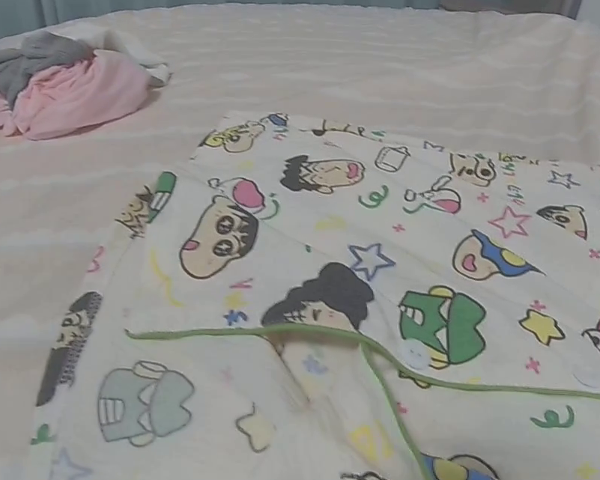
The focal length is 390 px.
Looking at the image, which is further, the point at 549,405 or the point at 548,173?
the point at 548,173

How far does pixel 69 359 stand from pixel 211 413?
0.086m

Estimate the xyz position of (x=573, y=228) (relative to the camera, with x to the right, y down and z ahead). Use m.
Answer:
(0.182, -0.014, 0.222)

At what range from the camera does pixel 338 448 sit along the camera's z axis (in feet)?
0.442

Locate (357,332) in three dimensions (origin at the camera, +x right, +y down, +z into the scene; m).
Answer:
(0.025, 0.041, 0.170)

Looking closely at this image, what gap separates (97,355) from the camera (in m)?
0.176

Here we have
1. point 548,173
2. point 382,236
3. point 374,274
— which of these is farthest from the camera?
point 548,173

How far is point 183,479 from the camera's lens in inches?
5.12

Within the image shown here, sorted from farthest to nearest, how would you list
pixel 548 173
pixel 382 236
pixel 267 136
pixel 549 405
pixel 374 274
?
pixel 267 136, pixel 548 173, pixel 382 236, pixel 374 274, pixel 549 405

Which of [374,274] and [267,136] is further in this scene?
[267,136]

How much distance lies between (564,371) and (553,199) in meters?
0.154

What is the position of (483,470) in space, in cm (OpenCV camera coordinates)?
(6.8, 8.9, 12.1)

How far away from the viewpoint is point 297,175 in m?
0.288

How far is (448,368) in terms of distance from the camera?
0.157 meters

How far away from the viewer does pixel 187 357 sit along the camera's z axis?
0.535ft

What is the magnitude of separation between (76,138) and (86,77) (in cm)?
6.5

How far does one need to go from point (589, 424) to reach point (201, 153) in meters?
0.328

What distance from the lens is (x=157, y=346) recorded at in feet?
0.563

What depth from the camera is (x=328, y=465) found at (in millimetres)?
131

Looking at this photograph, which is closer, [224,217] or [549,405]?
[549,405]

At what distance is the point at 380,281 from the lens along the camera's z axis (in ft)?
0.651

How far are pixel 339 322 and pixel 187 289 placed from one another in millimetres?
79

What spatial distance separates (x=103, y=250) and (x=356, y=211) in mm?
157
